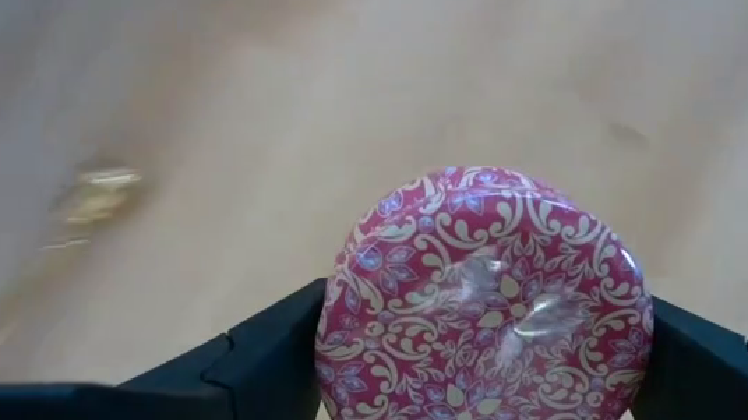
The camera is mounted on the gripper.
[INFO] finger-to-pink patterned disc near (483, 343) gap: 3cm
